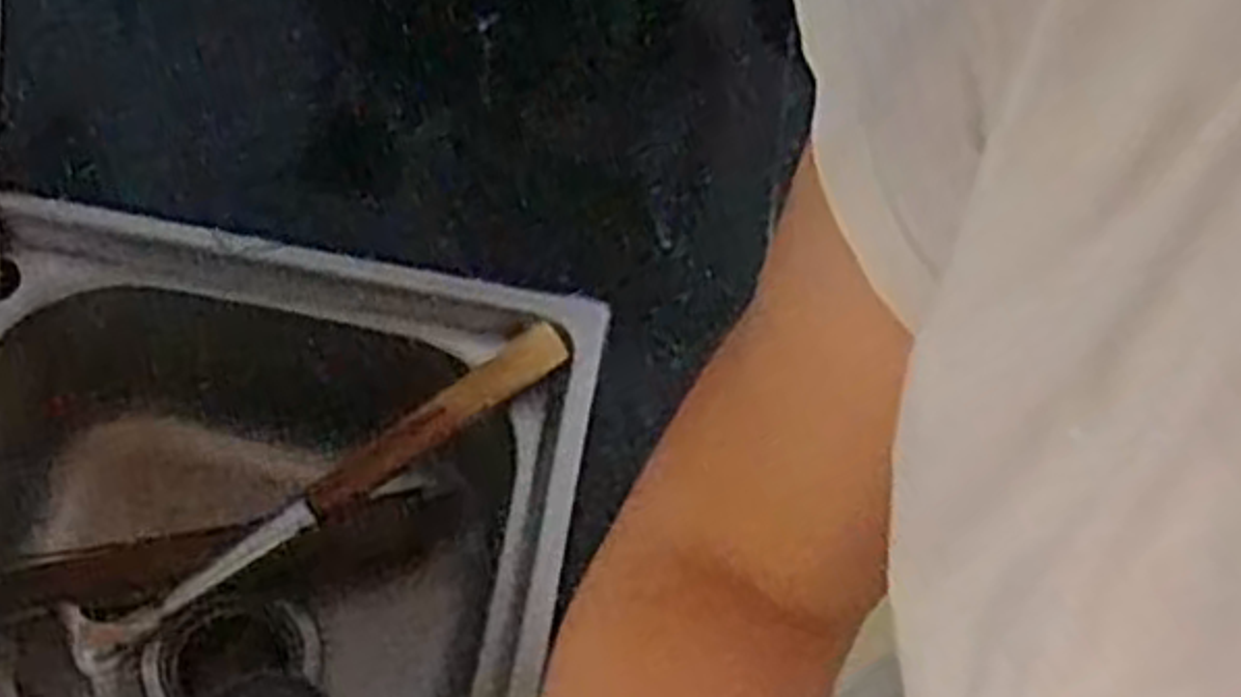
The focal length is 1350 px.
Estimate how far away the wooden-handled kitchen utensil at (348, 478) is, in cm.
74.3
